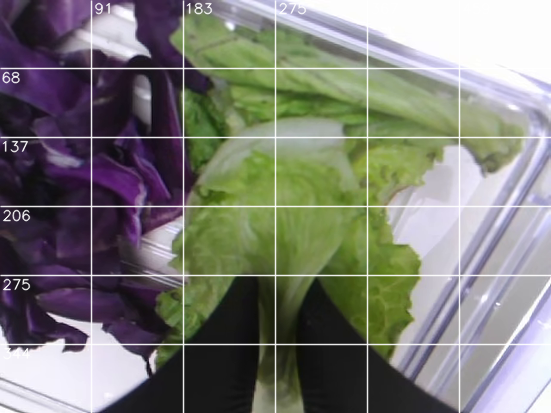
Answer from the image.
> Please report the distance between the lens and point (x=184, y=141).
0.136 m.
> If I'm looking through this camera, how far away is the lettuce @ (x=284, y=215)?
0.105 m.
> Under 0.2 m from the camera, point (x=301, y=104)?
Yep.
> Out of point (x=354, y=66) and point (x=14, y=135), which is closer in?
Point (x=354, y=66).
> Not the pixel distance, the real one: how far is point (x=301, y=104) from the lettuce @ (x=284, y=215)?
0.030 m.
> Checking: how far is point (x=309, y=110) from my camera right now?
0.111 m.
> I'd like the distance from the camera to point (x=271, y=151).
0.105 m.
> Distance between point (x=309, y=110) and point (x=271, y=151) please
0.016 m.
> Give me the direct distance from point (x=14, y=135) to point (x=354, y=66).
0.097 m.
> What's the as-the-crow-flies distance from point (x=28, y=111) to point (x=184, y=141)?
0.044 m.
